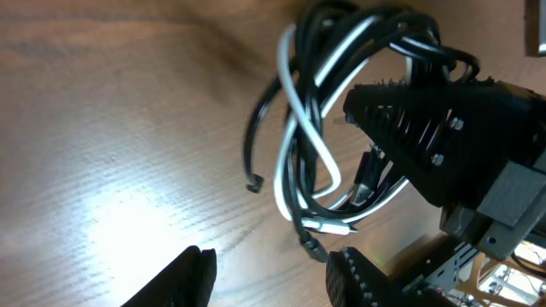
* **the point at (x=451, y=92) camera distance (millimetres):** 159
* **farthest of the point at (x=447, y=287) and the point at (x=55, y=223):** point at (x=447, y=287)
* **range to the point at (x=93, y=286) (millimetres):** 242
